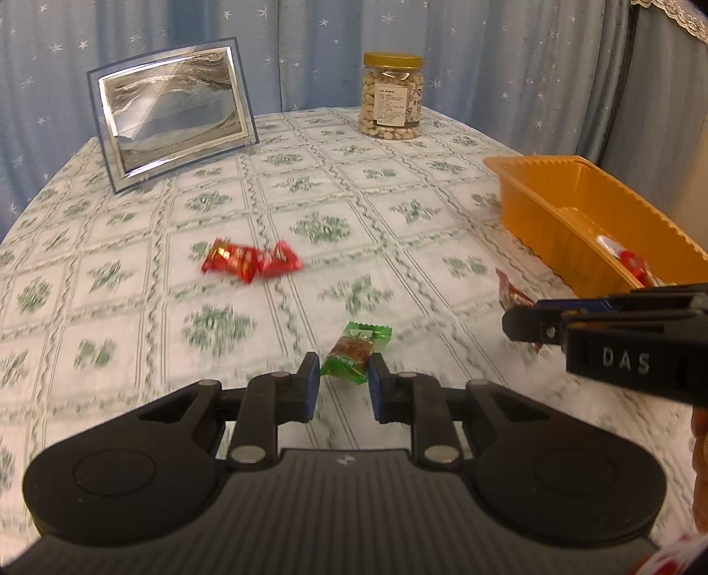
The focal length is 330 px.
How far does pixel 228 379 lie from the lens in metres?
0.184

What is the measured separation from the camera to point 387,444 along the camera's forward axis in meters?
0.159

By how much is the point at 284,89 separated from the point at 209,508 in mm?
715

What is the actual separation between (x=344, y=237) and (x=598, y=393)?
0.799 ft

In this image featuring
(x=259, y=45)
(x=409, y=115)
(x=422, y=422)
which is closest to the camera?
(x=422, y=422)

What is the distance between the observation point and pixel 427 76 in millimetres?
749

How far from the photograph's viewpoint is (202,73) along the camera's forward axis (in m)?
0.351

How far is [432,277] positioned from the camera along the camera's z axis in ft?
0.838

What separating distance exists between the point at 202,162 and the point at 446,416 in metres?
0.443

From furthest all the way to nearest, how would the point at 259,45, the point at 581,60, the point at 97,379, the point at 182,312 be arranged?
the point at 581,60
the point at 259,45
the point at 182,312
the point at 97,379

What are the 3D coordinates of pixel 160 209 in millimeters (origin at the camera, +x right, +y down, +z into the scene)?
(-200, -77, 315)

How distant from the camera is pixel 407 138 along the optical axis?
0.485 meters

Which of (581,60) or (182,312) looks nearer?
(182,312)

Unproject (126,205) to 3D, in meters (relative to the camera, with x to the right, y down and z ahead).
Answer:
(-0.259, -0.090, 0.324)

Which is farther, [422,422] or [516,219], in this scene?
[516,219]

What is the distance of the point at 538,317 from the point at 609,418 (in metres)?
0.116

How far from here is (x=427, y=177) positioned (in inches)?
14.94

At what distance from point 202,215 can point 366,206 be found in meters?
0.166

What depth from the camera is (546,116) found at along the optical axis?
95.1cm

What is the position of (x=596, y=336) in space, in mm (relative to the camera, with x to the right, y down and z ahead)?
(91, 20, 93)

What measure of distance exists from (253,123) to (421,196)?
0.872ft

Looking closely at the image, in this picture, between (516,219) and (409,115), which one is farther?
(409,115)

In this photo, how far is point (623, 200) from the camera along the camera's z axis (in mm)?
293
